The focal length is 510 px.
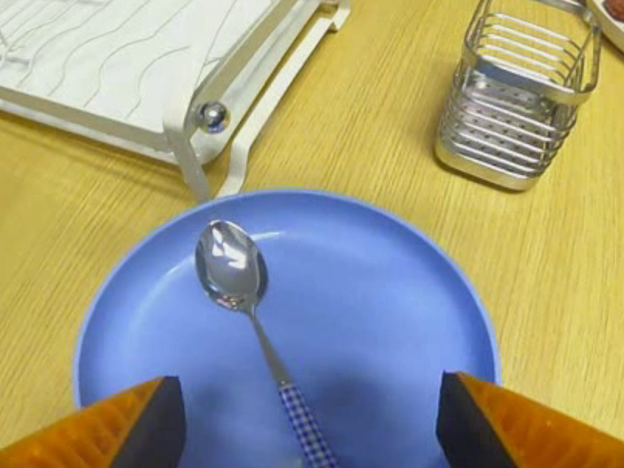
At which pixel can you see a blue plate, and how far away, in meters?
(381, 310), 0.258 meters

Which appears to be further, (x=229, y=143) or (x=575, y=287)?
(x=229, y=143)

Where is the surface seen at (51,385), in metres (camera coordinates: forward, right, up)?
(0.246, -0.144, -0.100)

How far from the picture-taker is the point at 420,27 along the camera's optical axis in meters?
0.398

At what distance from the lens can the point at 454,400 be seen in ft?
0.445

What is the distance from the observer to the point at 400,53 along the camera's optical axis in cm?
37.9

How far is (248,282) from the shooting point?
258mm

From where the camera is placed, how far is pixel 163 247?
0.878 ft

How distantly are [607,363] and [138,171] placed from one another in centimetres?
31.4

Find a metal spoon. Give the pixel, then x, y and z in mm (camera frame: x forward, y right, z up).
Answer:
[271,354], at (250, -20, -70)

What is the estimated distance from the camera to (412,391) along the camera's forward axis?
23.5cm

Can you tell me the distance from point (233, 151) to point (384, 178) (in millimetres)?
96

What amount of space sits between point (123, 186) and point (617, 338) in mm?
318

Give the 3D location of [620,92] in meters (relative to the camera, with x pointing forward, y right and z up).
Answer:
(0.344, 0.253, 0.127)

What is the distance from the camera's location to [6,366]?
0.251 meters

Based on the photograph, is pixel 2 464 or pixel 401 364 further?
pixel 401 364

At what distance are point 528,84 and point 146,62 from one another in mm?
286

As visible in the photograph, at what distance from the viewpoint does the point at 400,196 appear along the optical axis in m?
0.302

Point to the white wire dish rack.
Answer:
(116, 24)

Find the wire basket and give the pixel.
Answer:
(522,84)
